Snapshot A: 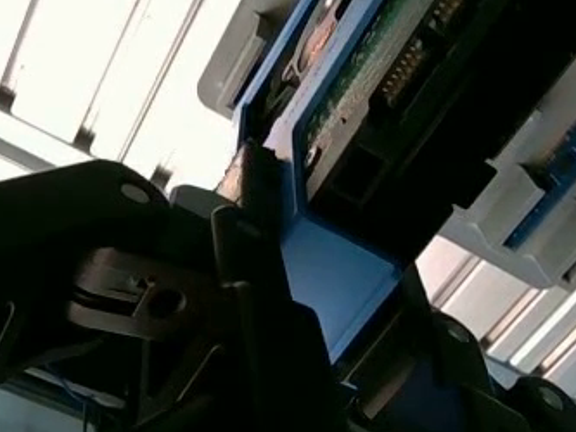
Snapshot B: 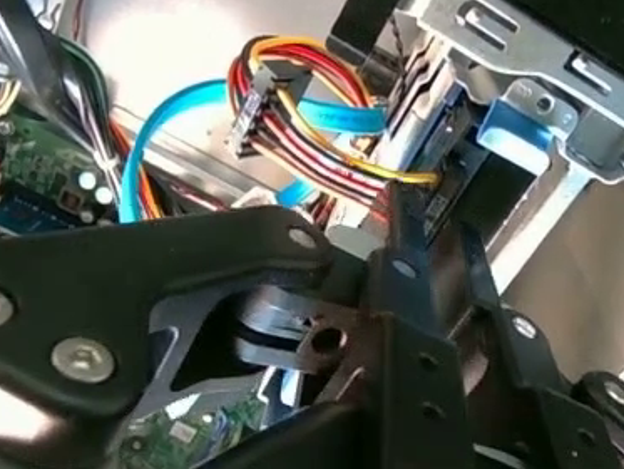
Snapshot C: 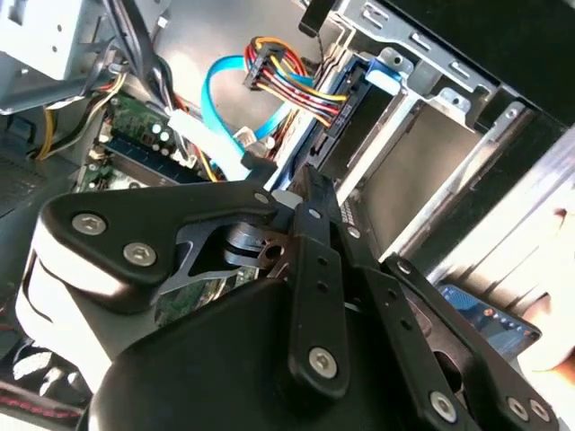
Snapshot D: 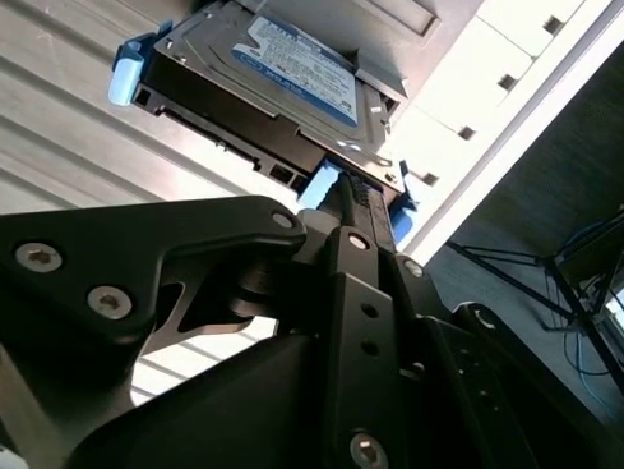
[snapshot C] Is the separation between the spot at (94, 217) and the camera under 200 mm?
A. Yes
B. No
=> A. Yes
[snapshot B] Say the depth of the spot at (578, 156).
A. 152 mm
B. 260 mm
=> A. 152 mm
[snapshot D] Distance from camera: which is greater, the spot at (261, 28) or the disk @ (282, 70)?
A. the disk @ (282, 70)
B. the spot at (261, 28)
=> B. the spot at (261, 28)
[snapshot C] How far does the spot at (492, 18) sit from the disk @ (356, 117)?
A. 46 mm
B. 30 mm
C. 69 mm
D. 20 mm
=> C. 69 mm
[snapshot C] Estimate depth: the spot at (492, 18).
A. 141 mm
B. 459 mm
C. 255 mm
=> A. 141 mm
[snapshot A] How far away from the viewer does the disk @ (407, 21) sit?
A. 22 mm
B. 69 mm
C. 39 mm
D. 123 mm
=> D. 123 mm
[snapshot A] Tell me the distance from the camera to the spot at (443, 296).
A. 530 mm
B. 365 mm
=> B. 365 mm
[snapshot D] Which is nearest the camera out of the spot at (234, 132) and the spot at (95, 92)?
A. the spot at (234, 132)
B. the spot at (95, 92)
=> A. the spot at (234, 132)
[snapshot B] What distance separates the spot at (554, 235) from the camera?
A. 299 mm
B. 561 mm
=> A. 299 mm
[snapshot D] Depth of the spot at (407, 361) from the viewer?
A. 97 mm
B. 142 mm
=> A. 97 mm
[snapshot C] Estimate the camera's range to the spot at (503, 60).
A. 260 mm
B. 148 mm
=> B. 148 mm
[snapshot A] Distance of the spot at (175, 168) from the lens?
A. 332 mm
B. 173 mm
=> A. 332 mm
